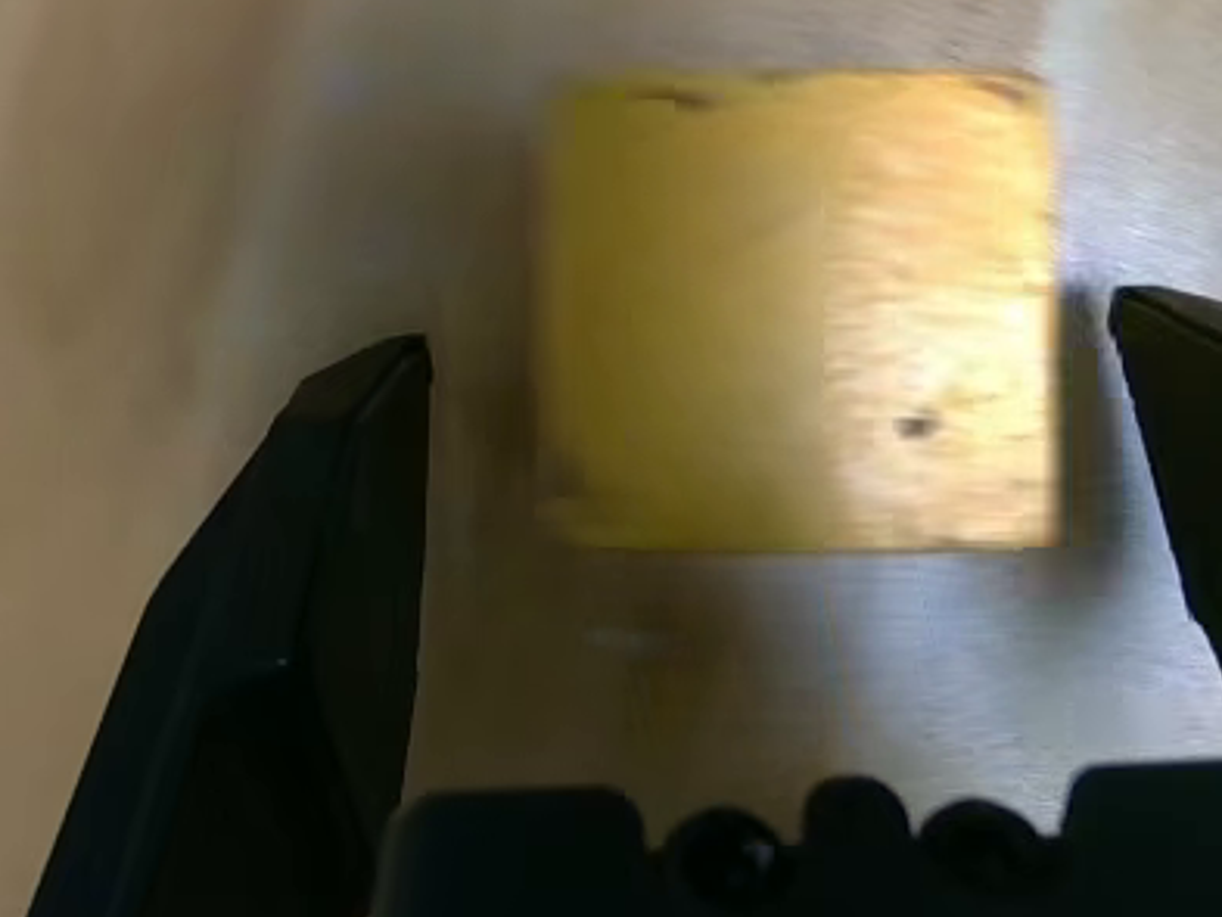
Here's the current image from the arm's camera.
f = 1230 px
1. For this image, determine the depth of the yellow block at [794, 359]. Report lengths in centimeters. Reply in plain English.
The yellow block at [794, 359] is at a depth of 10.2 cm.
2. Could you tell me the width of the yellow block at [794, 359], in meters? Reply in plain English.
The yellow block at [794, 359] has a width of 0.042 m.
